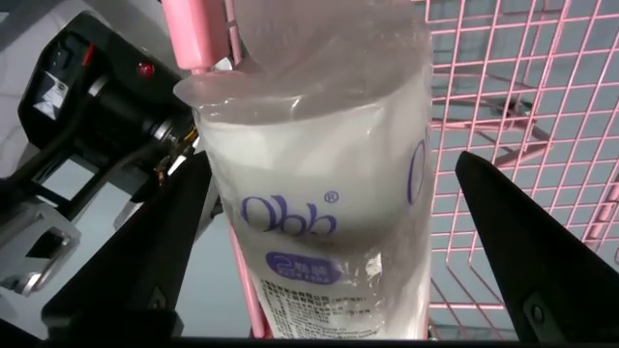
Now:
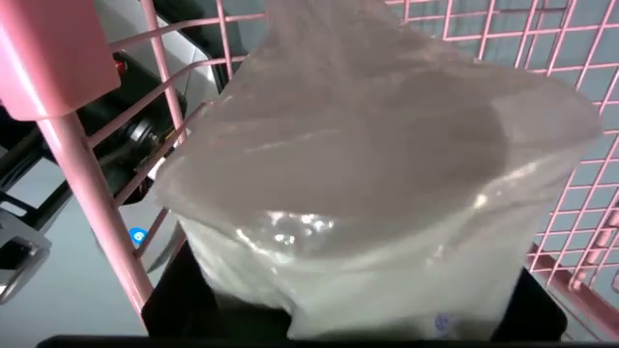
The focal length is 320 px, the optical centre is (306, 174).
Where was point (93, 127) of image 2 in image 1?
[119, 126]
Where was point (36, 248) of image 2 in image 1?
[68, 239]
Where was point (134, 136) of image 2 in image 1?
[157, 135]
